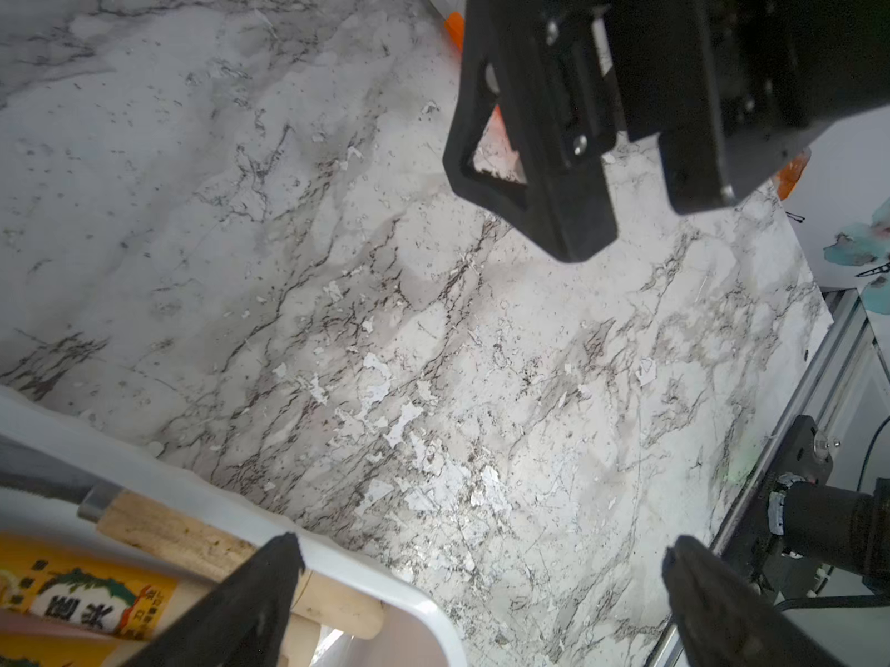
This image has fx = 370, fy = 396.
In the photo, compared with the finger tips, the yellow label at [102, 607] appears lower.
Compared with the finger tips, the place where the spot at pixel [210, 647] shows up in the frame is lower.
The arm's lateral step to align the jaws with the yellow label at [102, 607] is 5.7 inches left.
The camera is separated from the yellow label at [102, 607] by 5.7 inches.
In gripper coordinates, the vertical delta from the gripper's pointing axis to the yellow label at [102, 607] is 2.5 inches down.
